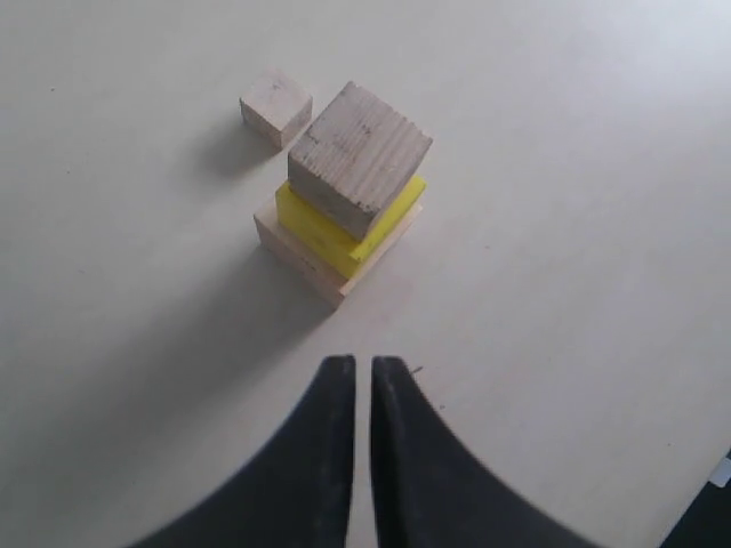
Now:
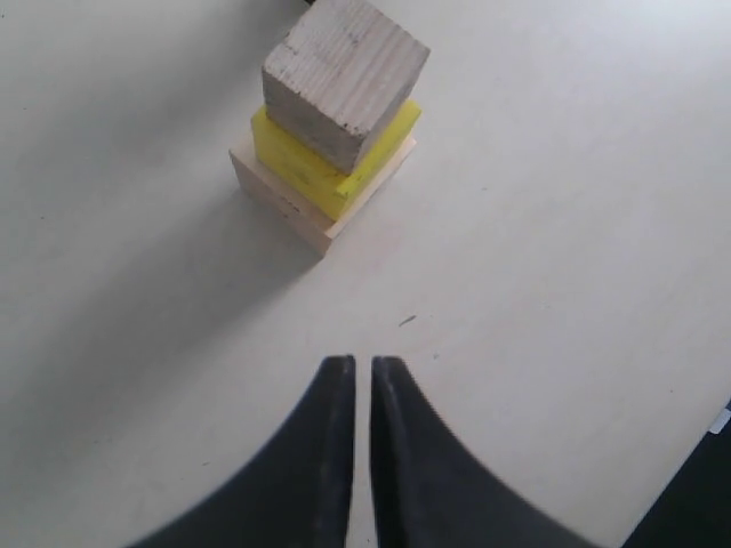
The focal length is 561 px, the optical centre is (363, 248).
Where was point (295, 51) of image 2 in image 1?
[316, 141]
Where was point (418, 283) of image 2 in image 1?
[425, 336]
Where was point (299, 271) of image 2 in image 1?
[314, 323]
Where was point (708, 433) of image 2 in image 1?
[709, 484]
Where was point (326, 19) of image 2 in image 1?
[343, 114]
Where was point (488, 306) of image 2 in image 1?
[491, 359]
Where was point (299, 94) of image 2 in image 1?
[320, 177]
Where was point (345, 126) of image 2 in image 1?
[358, 204]
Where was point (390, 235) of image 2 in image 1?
[398, 290]
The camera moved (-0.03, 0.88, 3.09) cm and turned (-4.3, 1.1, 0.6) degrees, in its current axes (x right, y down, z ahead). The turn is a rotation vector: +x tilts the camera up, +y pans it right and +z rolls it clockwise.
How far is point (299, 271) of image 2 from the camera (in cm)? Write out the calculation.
In image 1: (314, 323)
Lens distortion: small
With the camera's turn undone = (314, 323) rotated by (4.3, -1.1, -0.6) degrees = (304, 281)
Disparity in y = 281 - 271 = 10 px
Pixels from centre = 281 - 248 = 33 px
Depth = (focal length * move down - pixels from centre * move ahead) / disparity = (561 * 0.88 - 33 * 3.09) / 10 = (493.68 - 101.97) / 10 = 391.71 / 10 = 39.2 cm
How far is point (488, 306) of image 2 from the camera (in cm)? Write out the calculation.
In image 1: (491, 359)
Lens distortion: small
With the camera's turn undone = (491, 359) rotated by (4.3, -1.1, -0.6) degrees = (479, 314)
Disparity in x = 479 - 488 = -9 px, too small to triangulate
Depth by eye ~ 41.1 cm
